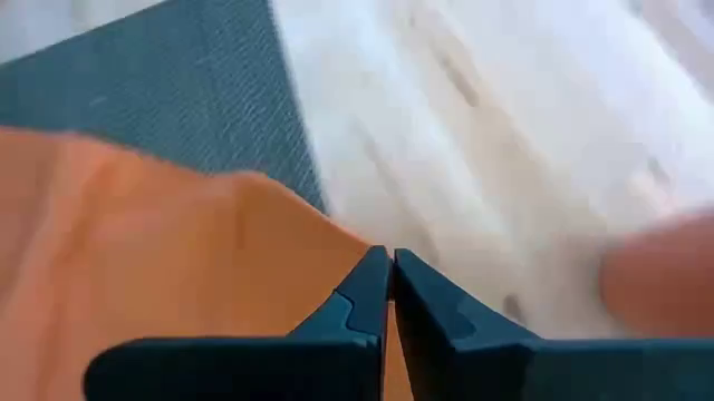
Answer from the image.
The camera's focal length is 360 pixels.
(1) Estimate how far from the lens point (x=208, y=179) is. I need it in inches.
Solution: approx. 8.9in
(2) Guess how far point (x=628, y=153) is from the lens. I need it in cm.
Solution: approx. 19.6cm
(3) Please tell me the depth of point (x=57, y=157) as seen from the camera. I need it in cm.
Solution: approx. 23.3cm
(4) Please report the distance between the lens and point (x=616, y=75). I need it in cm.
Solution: approx. 20.3cm
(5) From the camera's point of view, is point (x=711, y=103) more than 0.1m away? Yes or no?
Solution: yes
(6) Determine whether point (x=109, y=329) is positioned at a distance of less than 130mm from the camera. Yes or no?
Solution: no
